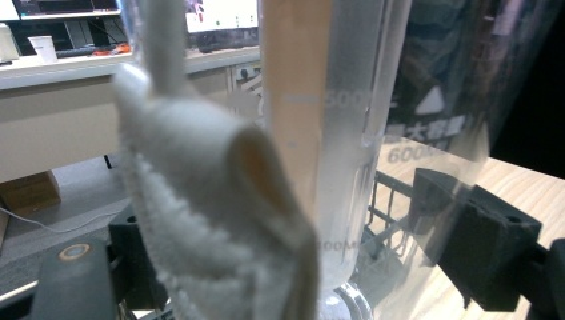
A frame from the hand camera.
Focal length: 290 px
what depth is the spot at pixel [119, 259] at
0.2 feet

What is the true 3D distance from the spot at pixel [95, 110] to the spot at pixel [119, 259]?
4.7 feet

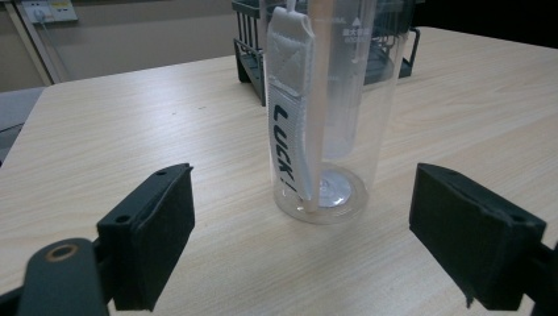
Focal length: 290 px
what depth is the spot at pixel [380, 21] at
0.4 feet

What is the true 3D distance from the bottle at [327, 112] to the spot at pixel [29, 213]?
0.7 feet

